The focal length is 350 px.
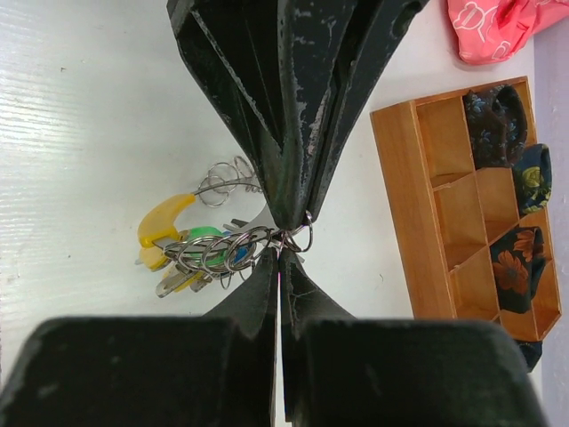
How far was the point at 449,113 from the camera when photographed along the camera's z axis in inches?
14.45

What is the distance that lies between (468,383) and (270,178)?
102 millimetres

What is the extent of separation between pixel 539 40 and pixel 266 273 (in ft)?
2.323

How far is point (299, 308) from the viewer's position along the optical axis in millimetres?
82

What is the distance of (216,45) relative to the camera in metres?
0.100

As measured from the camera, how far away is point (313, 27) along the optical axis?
0.235 feet

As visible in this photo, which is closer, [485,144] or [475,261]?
[485,144]

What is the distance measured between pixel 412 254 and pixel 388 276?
3.2 cm

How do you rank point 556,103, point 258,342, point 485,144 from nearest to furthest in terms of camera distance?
point 258,342 < point 485,144 < point 556,103

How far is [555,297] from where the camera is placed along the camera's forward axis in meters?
0.495

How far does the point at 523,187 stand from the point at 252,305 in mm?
448

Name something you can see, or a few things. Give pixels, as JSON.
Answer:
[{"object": "keys", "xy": [172, 284]}, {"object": "green tag", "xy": [203, 233]}, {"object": "keyring", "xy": [222, 253]}, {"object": "yellow tag", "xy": [164, 221]}]

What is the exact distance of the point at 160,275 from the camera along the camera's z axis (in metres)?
0.231

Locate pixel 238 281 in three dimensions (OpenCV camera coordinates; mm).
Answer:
(-35, 51, 264)

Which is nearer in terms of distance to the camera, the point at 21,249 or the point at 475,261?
the point at 21,249

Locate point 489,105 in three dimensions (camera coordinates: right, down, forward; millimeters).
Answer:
(209, -111, 350)

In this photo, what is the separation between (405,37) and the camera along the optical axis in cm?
38.0

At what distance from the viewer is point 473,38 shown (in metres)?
0.408
